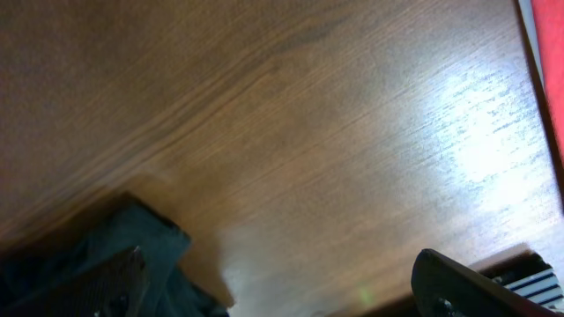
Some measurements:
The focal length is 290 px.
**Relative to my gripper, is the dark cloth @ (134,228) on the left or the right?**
Left

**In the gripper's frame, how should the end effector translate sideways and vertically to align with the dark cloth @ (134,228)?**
14.6 centimeters left and 11.1 centimeters down

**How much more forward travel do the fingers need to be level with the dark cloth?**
15.6 centimeters

